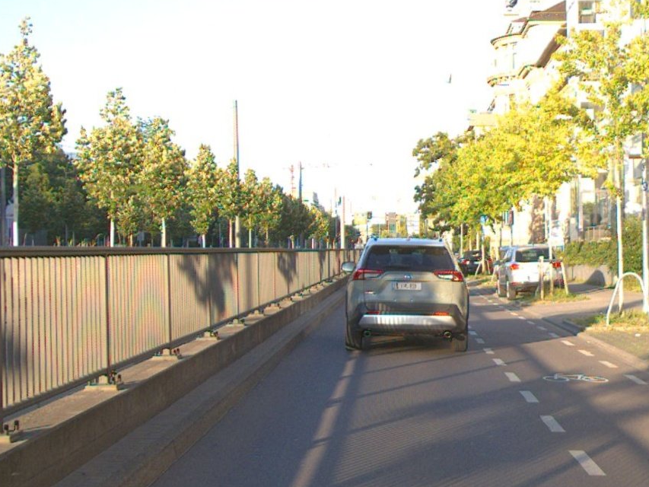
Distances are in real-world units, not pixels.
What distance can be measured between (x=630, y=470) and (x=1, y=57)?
24.7 metres

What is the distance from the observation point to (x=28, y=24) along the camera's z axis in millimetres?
30439

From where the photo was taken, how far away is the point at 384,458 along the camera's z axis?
9.04 meters

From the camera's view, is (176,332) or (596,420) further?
(176,332)

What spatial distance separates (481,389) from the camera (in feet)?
43.7

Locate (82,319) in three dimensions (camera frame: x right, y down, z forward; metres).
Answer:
(-1.66, 0.50, 8.60)

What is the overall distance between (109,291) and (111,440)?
3.94 ft

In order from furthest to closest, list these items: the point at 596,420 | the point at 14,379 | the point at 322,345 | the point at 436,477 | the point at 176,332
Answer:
the point at 322,345 > the point at 176,332 > the point at 596,420 > the point at 436,477 > the point at 14,379

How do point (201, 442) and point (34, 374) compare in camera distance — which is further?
point (201, 442)

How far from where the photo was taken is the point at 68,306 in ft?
26.8

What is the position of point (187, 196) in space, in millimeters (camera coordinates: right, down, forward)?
(-5449, -1771, 49719)

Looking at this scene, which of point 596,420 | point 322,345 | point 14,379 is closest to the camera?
point 14,379

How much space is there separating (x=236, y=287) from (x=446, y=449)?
7461mm

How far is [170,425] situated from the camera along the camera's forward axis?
961 cm

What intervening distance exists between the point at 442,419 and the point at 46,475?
4771 millimetres

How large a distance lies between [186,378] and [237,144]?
63194 mm

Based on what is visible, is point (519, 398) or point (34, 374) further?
point (519, 398)

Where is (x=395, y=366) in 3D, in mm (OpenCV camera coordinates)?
(922, 1527, 15971)

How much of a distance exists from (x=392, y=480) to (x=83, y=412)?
2.05m

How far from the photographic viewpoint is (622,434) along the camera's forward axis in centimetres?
1010

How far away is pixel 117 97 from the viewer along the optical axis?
133ft

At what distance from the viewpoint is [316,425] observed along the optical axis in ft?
34.8

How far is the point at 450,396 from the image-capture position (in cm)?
1263
